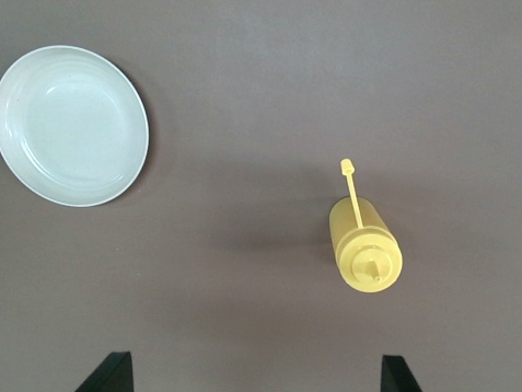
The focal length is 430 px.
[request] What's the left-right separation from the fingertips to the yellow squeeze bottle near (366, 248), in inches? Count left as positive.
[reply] -3.4
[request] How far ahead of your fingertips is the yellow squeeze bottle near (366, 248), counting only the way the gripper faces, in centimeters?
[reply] 23.9
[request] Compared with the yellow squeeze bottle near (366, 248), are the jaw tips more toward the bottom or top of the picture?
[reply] bottom
